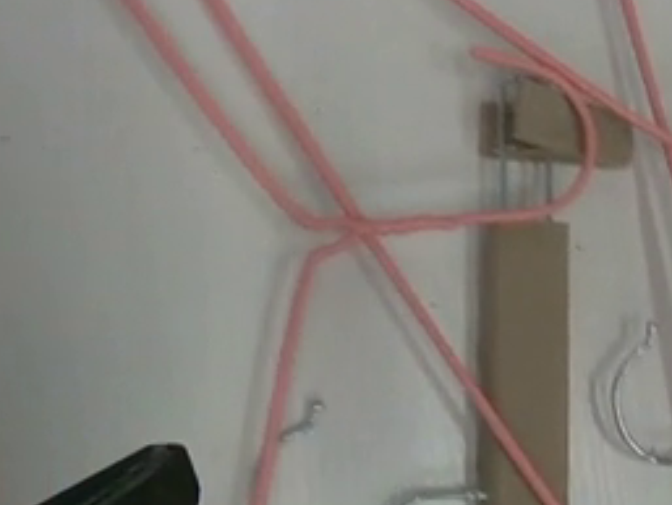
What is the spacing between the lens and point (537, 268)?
13.51 inches

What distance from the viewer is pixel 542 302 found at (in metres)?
0.34

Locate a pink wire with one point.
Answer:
(349, 223)

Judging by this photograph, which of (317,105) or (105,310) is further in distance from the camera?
(317,105)

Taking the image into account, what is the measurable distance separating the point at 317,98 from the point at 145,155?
0.06 meters

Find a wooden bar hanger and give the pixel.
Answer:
(519,495)

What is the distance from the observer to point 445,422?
0.34 meters

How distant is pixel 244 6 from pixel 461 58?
0.08 meters

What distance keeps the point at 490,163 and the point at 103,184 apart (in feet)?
0.42

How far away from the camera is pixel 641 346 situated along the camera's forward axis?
36.0 centimetres

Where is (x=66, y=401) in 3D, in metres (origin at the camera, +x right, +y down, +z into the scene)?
(-0.081, 0.046, 0.323)

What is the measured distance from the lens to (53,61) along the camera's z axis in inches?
13.30

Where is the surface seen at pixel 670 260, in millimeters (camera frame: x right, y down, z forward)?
(125, 3, 370)

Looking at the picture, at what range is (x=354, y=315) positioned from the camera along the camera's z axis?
34.4 centimetres

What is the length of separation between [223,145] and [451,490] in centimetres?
13.7

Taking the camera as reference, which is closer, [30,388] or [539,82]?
[30,388]

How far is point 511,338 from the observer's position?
33.8 centimetres

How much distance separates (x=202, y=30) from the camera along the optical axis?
1.143ft

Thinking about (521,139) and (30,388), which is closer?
(30,388)
